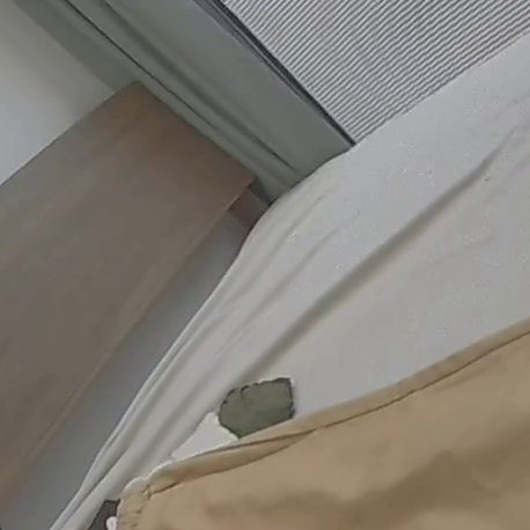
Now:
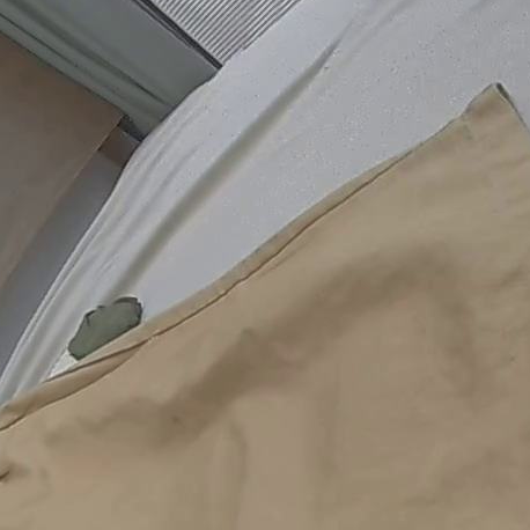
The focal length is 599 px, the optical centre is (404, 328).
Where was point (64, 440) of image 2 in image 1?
[227, 514]
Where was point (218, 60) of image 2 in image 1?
[351, 136]
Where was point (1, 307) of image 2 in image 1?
[124, 350]
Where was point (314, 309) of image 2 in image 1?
[516, 447]
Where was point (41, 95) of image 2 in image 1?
[178, 151]
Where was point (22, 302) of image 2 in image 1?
[144, 348]
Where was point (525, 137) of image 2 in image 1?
out of view
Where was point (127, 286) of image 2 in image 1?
[274, 362]
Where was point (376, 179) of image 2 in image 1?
out of view
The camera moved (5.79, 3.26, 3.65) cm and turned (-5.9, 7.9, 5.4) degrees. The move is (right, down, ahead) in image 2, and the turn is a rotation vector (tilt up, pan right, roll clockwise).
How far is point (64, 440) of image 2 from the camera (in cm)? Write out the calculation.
Match in image 1: (227, 514)
Lens distortion: too large to triangulate
Depth ≈ 37.3 cm
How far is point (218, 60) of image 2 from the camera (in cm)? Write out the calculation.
Match in image 1: (351, 136)
Lens distortion: too large to triangulate
Depth ≈ 128.5 cm
